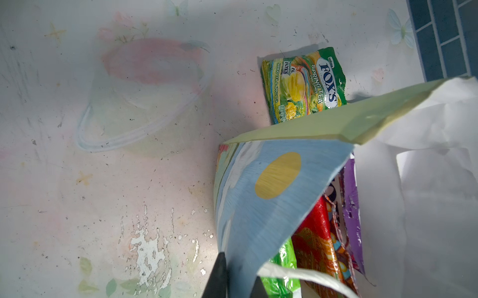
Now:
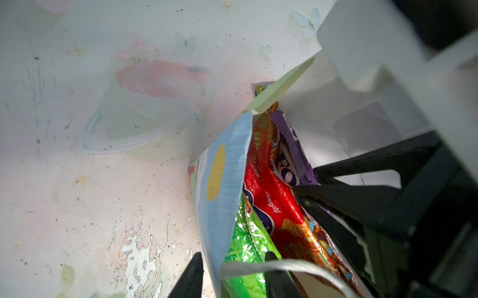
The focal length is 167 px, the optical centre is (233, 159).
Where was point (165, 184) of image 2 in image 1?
[167, 178]
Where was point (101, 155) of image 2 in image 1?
[99, 153]
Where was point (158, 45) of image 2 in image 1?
[145, 17]
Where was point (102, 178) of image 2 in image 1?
[104, 176]
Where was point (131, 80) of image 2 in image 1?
[119, 65]
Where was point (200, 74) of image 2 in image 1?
[196, 51]
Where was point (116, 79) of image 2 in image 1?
[103, 66]
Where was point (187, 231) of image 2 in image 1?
[193, 223]
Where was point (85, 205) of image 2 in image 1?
[91, 203]
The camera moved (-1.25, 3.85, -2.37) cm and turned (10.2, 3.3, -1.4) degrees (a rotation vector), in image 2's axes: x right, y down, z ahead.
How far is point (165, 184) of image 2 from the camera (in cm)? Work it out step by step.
Same point in image 1: (167, 178)
Lens distortion: small
With the camera's turn undone = (167, 178) rotated by (-10.2, -3.3, 1.4) degrees = (152, 208)
Parallax in y = 208 - 184 = 24 px
Pixels from centre = 208 - 159 = 49 px
Depth = (focal length · move down - pixels from centre · move ahead) / parallax = (167 · 3.85 - 49 · (-2.37)) / 24 = (642.95 - (-116.13)) / 24 = 759.08 / 24 = 31.6 cm
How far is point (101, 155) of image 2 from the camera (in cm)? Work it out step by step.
Same point in image 1: (99, 153)
Lens distortion: small
With the camera's turn undone = (99, 153) rotated by (-10.2, -3.3, 1.4) degrees = (81, 180)
Parallax in y = 180 - 155 = 25 px
Pixels from centre = 180 - 159 = 21 px
Depth = (focal length · move down - pixels from centre · move ahead) / parallax = (167 · 3.85 - 21 · (-2.37)) / 25 = (642.95 - (-49.77)) / 25 = 692.72 / 25 = 27.7 cm
